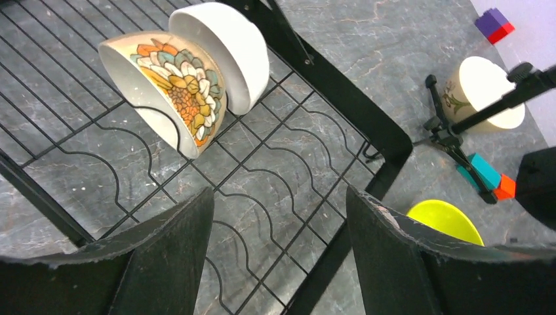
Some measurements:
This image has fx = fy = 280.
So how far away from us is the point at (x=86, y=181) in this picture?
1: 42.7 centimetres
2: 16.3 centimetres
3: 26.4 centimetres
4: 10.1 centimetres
3
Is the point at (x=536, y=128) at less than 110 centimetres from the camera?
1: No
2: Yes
2
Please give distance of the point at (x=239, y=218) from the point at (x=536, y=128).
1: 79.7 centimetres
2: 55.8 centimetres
2
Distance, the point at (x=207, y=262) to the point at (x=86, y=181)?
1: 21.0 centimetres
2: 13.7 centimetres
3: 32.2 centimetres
2
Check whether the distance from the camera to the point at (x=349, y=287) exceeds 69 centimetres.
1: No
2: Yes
1
